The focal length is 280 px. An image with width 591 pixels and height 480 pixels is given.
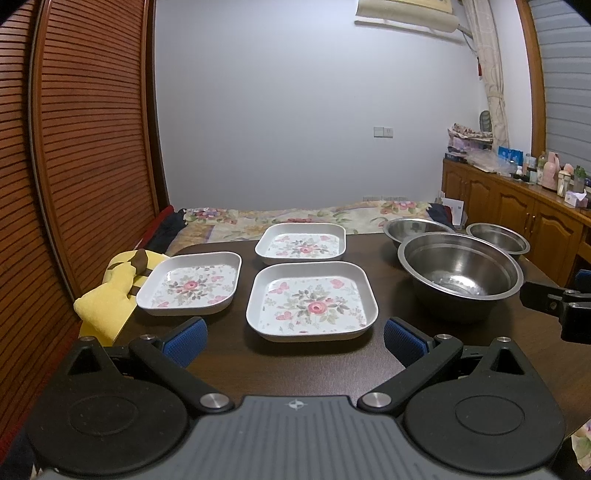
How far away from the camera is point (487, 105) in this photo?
174.2 centimetres

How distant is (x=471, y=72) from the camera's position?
1715 mm

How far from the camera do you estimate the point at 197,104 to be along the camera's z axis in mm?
1904

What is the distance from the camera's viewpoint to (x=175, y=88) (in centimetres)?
182.1

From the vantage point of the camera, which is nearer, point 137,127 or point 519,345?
point 519,345

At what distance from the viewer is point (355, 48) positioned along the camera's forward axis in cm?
172.3

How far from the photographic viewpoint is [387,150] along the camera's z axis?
211.1 centimetres

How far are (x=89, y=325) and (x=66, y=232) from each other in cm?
43.7

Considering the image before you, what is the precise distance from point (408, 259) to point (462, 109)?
2.422 metres

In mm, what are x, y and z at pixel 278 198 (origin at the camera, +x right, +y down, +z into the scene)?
(-178, -500, 2288)

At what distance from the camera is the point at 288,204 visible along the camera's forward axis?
7.583 feet

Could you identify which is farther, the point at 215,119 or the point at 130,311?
the point at 215,119

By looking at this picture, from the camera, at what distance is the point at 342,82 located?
6.125 ft

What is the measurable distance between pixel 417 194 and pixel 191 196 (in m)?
2.020

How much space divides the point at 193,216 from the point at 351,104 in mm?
1513

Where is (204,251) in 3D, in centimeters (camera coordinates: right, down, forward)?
(-18.4, -1.1, 51.4)

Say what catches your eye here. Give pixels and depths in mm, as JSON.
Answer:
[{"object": "yellow plush toy", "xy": [110, 291], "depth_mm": 472}, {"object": "counter", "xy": [229, 354], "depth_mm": 277}]

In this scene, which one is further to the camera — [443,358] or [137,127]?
[137,127]
